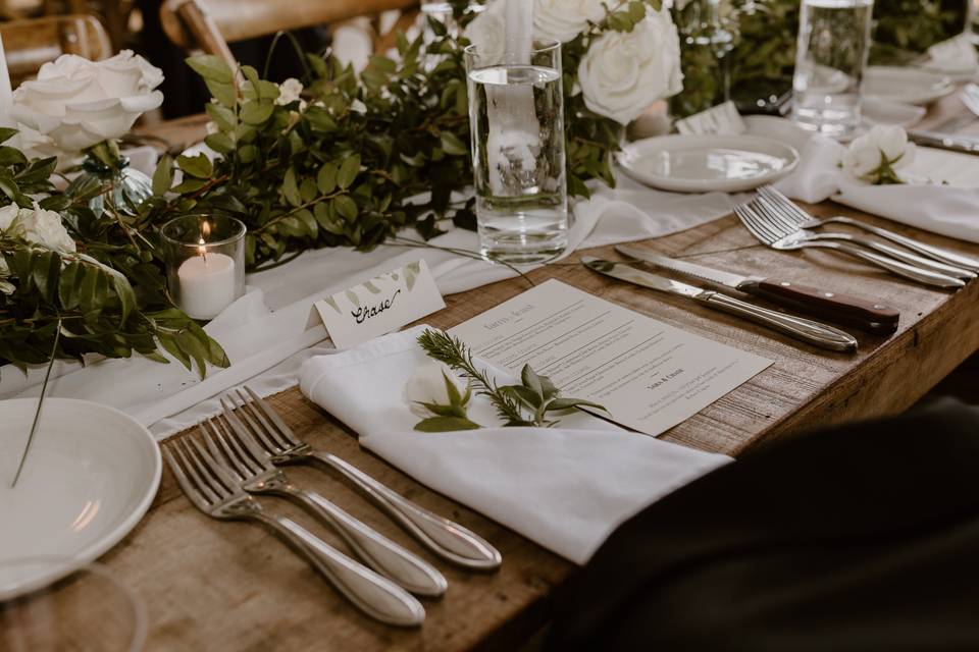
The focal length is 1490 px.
To grasp the drinking glass located at (518, 154), the gripper must open about 6 centimetres.
A string stretched from the drinking glass located at (518, 154) to the white linen napkin located at (505, 460) would measure 30 centimetres.
The length of the drinking glass located at (518, 154) is about 16 centimetres.
